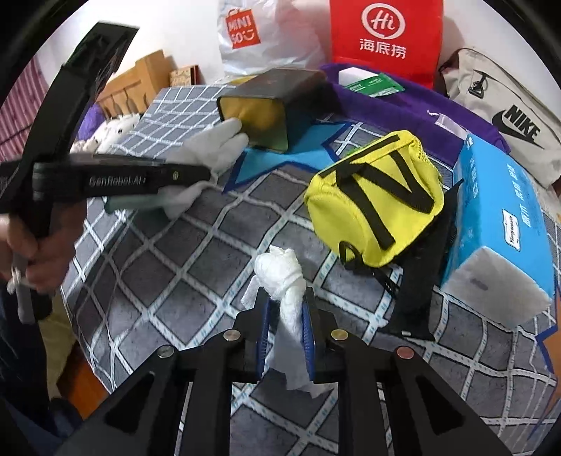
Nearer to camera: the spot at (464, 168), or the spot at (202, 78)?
The spot at (464, 168)
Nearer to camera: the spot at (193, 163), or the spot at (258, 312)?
The spot at (258, 312)
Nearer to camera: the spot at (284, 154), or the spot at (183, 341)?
The spot at (183, 341)
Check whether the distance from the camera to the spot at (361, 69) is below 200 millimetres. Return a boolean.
False
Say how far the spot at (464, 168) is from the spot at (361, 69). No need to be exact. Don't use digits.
Three hundred twenty-nine millimetres
